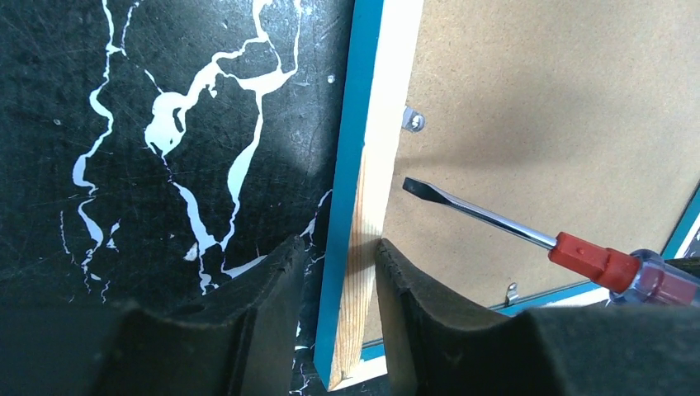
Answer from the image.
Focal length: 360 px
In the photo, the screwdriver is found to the right of the gripper.
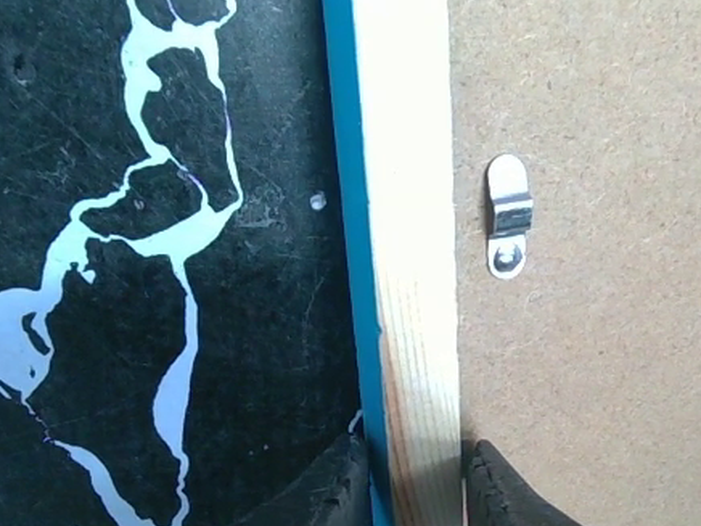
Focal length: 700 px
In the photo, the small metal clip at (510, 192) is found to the right of the gripper.
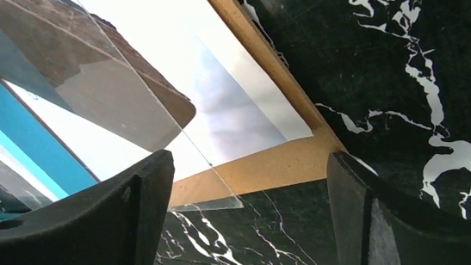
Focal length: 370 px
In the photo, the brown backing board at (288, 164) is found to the right of the gripper.
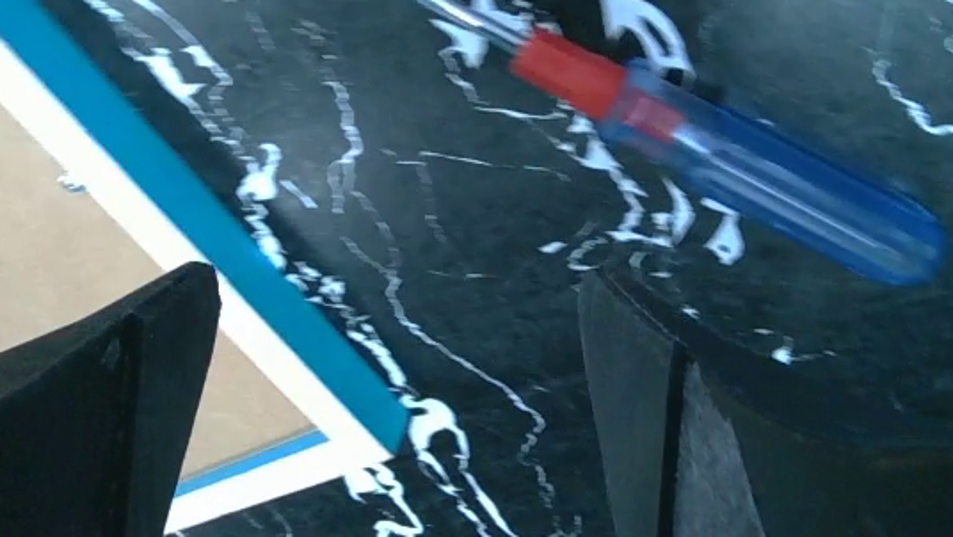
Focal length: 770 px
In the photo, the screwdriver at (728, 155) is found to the right of the gripper.
